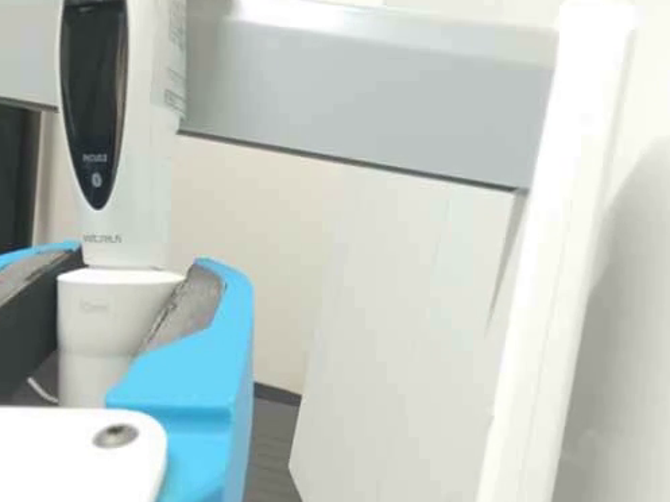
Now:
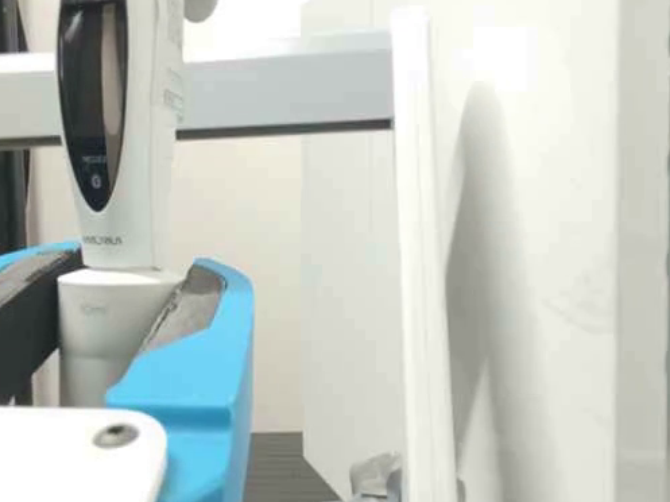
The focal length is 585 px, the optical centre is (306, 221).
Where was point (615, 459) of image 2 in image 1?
out of view
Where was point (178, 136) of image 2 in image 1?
[180, 136]
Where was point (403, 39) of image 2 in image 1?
[578, 55]
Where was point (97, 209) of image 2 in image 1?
moved
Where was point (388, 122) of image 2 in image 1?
[515, 186]
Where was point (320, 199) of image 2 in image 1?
[371, 188]
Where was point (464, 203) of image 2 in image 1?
[589, 305]
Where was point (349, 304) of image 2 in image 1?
[381, 340]
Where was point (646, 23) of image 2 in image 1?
out of view
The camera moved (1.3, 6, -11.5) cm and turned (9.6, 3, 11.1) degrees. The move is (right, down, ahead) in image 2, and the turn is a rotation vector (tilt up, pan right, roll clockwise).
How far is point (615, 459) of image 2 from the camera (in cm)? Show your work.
Same point in image 1: out of view, so can't triangulate
Estimated depth ~ 25.5 cm
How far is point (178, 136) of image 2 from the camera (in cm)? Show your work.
Same point in image 1: (180, 136)
Lens distortion: small
Without the rotation = (180, 136) rotated by (-9.6, -3, -11.1) degrees = (144, 262)
Shift in y = 262 - 136 = 126 px
Pixels from centre = 262 - 221 = 41 px
Depth = (focal length * move down - pixels from centre * move ahead) / shift = (585 * 6 - 41 * (-11.5)) / 126 = (3510 - (-471.5)) / 126 = 3981.5 / 126 = 31.6 cm
